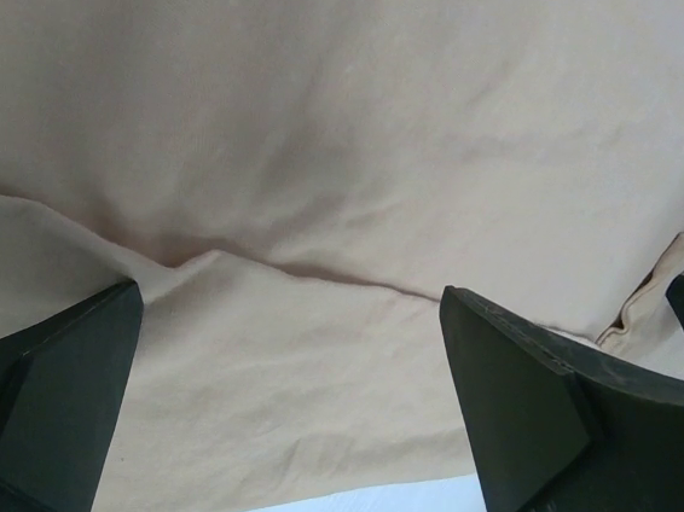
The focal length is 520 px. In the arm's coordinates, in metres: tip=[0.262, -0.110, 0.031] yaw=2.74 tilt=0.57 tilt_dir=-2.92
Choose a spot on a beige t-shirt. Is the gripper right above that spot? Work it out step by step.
Beige t-shirt: at (309, 128)
Where the gripper would land: (257, 258)
Offset right in the picture ~ 0.019 m
Offset up in the picture ~ 0.040 m
Picture right, in the arm's axes = (cos(yaw), sin(yaw)) = (cos(2.74), sin(2.74)) = (-0.920, 0.391)
Picture up, in the arm's axes = (-sin(yaw), cos(yaw)) = (-0.391, -0.920)
Move = offset right * picture right + offset up * picture up = 0.019 * (-0.920, 0.391) + 0.040 * (-0.391, -0.920) = (-0.033, -0.029) m
Target = tip + move = (0.262, -0.110) + (-0.033, -0.029) = (0.229, -0.139) m
Distance to move = sqrt((-0.033)**2 + (-0.029)**2) = 0.044 m
Lined up (within 0.02 m)? 0.044 >= 0.02, so no
